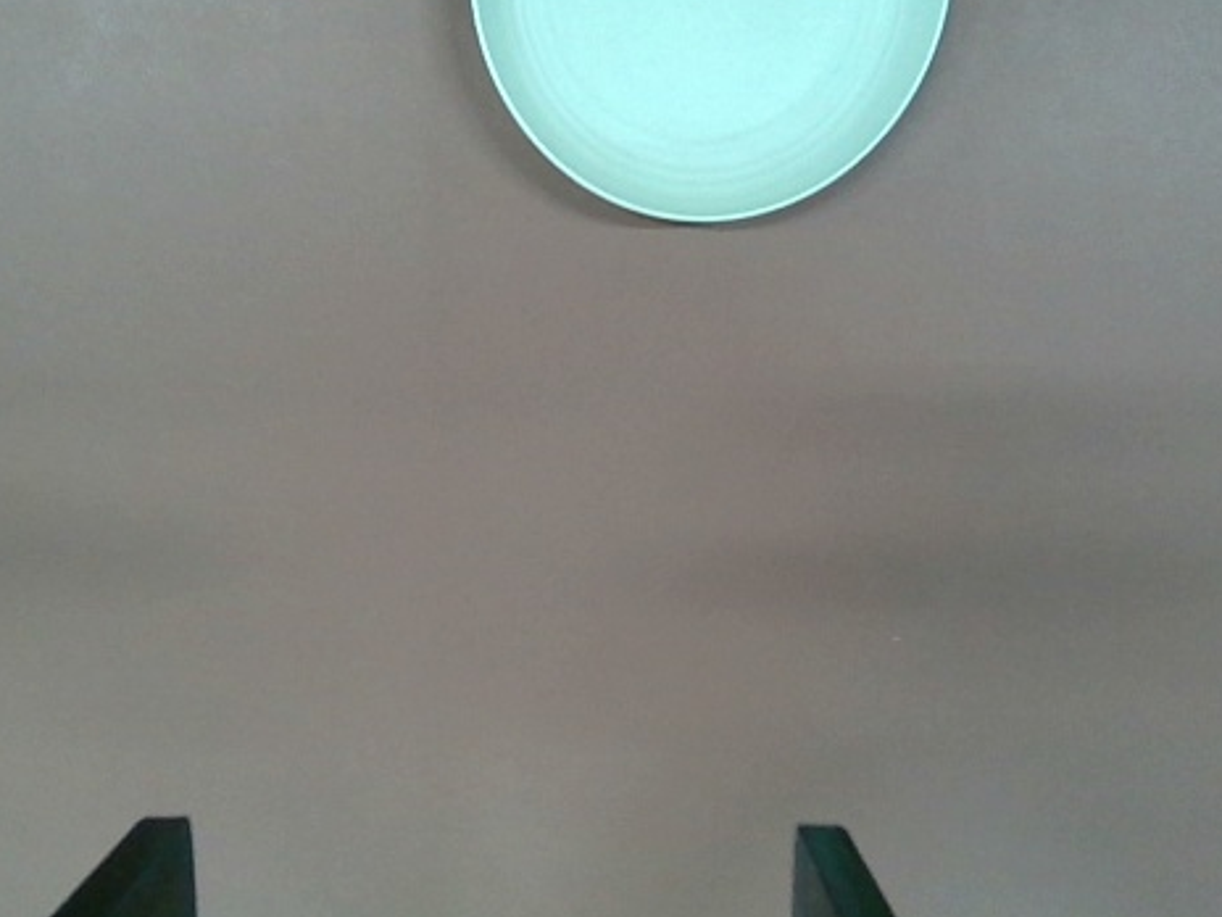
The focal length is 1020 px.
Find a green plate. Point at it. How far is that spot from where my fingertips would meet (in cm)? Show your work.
Where the fingertips would meet: at (503, 847), depth ≈ 16.4 cm
Green plate: at (712, 11), depth ≈ 50.0 cm
Forward = object depth - fingertip depth = 50.0 - 16.4 = 33.6 cm
Right of the fingertips ≈ 8.1 cm
Down from the fingertips ≈ -28.8 cm
Distance = √(forward² + right² + down²) = √(33.6² + 8.1² + (-28.8)²) = 45.0 cm
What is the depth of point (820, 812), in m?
0.646
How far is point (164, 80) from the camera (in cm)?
51.0
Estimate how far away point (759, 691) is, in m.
0.619
